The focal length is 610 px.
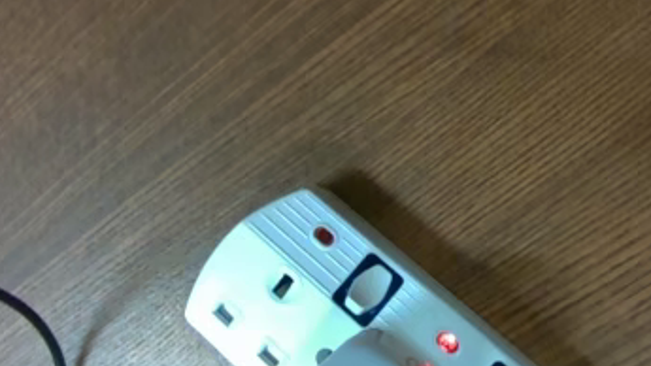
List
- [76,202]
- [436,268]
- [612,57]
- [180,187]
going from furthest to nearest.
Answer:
[76,202]
[180,187]
[436,268]
[612,57]

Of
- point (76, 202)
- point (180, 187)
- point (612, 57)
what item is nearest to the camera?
point (612, 57)

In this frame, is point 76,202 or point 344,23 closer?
point 344,23

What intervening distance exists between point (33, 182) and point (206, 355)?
111 mm

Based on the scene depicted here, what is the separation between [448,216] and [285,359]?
0.074 metres

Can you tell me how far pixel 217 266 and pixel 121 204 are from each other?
7.1 cm

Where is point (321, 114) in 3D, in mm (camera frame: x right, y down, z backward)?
(0, -25, -232)

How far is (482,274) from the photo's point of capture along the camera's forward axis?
20.6 cm

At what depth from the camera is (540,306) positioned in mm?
198

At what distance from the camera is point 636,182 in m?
0.186

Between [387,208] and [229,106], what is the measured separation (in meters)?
0.075

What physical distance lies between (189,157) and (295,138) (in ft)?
0.153

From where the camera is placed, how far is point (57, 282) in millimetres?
282

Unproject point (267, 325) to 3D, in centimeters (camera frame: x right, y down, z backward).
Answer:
(-1.9, 4.9, -21.2)

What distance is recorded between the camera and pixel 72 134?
0.279 m

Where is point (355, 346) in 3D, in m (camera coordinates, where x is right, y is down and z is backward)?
(0.009, 0.047, -0.176)

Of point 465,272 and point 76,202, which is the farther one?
point 76,202

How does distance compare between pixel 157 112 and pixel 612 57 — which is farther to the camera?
pixel 157 112

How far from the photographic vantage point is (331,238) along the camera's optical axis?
0.207 m

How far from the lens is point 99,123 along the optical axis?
27.3cm

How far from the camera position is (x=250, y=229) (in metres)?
0.215

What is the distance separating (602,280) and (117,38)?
0.212 m

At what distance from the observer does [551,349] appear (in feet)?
0.644
